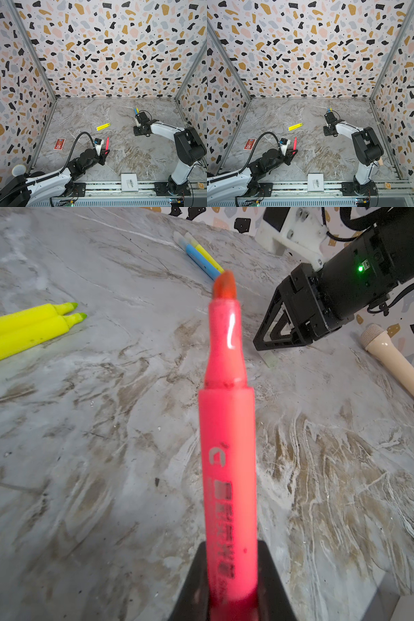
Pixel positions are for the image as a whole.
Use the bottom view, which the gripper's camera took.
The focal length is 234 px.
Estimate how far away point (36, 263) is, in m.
0.26
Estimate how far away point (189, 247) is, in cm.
41.0
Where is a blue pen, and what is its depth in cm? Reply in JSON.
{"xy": [201, 264], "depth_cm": 40.6}
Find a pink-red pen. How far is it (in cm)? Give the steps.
Pixel: (228, 436)
Edge pixels: (201, 446), (255, 445)
Apparent span = √((255 − 201)² + (446 − 445)²) = 54 px
Physical span ≈ 1.4 cm
Depth = focal length × physical span / apparent span = 234 × 1.4 / 54 = 6.1 cm
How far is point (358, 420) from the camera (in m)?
0.36
